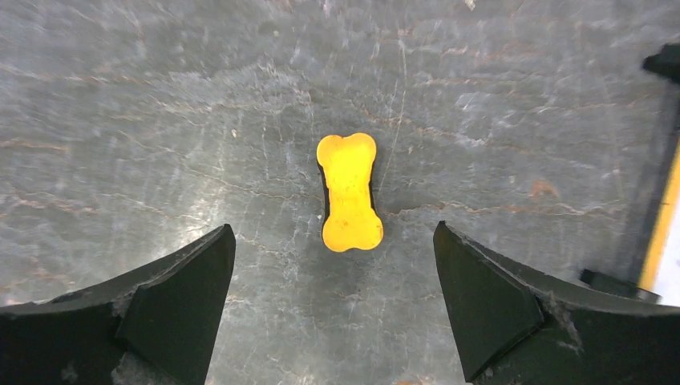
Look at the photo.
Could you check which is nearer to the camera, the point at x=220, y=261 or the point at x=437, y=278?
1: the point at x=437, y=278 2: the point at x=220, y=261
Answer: 2
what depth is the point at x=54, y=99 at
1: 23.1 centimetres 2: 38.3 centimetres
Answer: 1
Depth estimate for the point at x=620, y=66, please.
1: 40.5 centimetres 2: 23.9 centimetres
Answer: 2
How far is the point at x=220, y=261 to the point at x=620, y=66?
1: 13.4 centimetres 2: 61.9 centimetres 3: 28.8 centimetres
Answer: 3
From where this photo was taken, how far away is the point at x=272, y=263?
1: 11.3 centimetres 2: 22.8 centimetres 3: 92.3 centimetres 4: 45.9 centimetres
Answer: 2
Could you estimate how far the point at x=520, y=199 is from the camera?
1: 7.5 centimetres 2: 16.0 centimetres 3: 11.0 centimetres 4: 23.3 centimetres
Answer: 4
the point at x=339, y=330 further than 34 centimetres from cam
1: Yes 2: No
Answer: 2
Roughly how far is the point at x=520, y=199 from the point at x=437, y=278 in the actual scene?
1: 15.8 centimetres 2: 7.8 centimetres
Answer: 2
